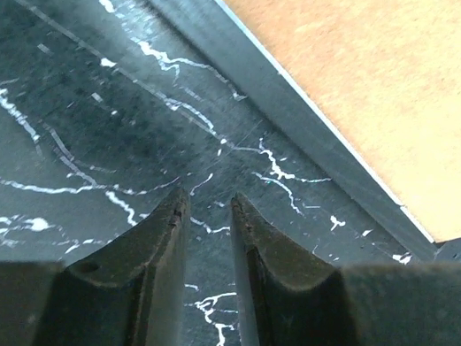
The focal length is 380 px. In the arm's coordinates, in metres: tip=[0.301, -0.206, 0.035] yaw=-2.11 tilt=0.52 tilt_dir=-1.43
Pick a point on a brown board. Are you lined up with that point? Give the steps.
Brown board: at (428, 30)
Where the gripper would land: (191, 171)
Offset right in the image ≈ 0.082 m
Offset up in the image ≈ 0.058 m
Image right, in the arm's axes = (cos(yaw), sin(yaw)) = (cos(-2.11), sin(-2.11)) = (-0.513, -0.858)
Image up, in the arm's axes = (-sin(yaw), cos(yaw)) = (0.858, -0.513)
Move = offset right × image right + offset up × image up = 0.082 × (-0.513, -0.858) + 0.058 × (0.858, -0.513) = (0.008, -0.100) m
New position = tip + move = (0.301, -0.206) + (0.008, -0.100) = (0.309, -0.306) m
Length of the move = √(0.008² + (-0.100)²) = 0.100 m
Lined up (within 0.02 m)? 0.100 ≥ 0.02, so no
